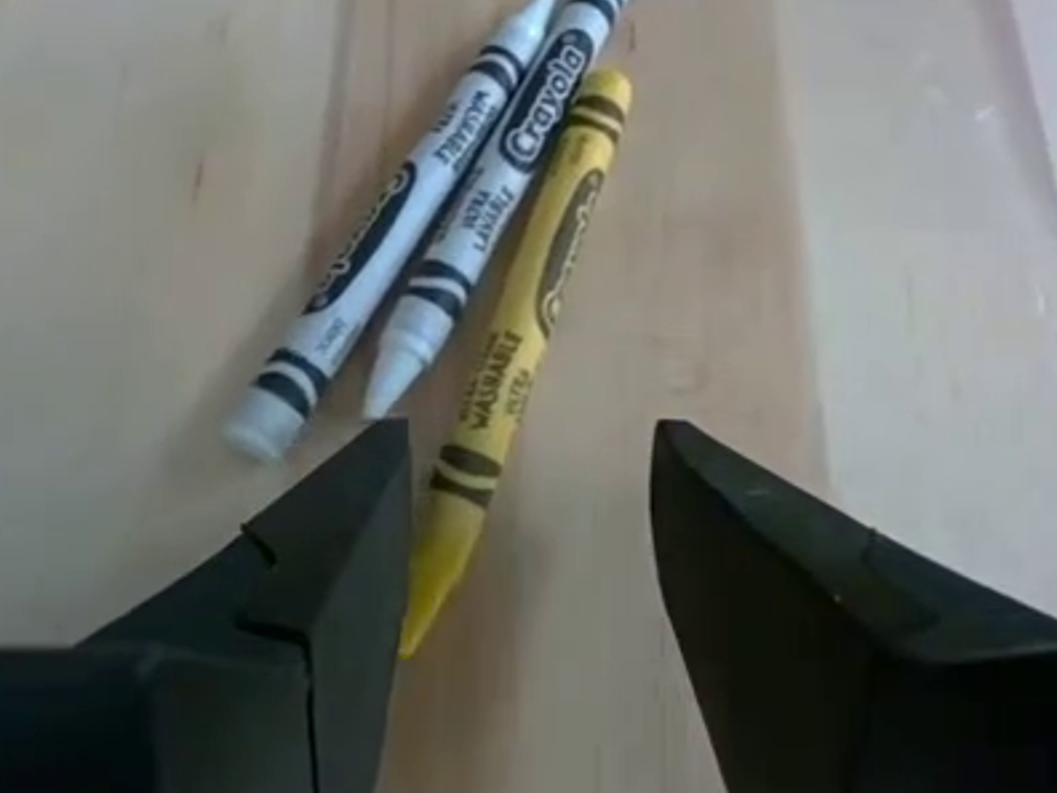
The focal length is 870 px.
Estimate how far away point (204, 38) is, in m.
0.144
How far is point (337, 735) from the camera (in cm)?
6.6
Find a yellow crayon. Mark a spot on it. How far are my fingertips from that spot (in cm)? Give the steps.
Where the fingertips would meet: pixel (551, 472), depth: about 10.9 cm
Yellow crayon: pixel (513, 356), depth: about 12.0 cm
Ahead = object depth - fingertip depth = 12.0 - 10.9 = 1.1 cm
Right of the fingertips: about -0.4 cm
Down from the fingertips: about -1.4 cm
Straight-line distance = sqrt(ahead^2 + right^2 + down^2) = sqrt(1.1^2 + (-0.4)^2 + (-1.4)^2) = 1.8 cm
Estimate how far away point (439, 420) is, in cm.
12.1
